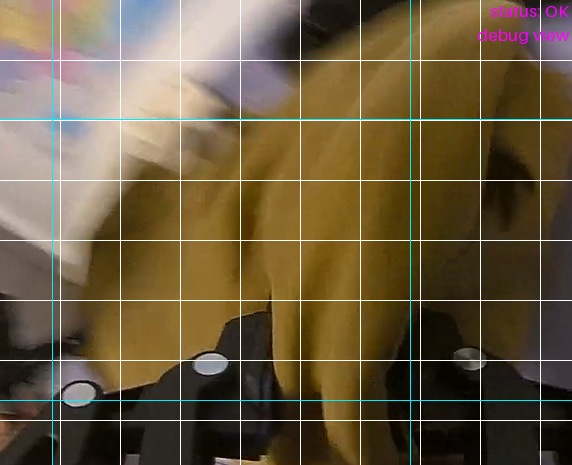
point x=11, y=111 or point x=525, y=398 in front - Point x=525, y=398
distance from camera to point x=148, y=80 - 653 millimetres
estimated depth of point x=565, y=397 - 68 millimetres
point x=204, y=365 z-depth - 83 millimetres
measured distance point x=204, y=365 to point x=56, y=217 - 1526 millimetres
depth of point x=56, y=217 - 1390 millimetres
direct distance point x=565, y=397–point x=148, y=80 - 702 millimetres
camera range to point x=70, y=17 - 555 millimetres
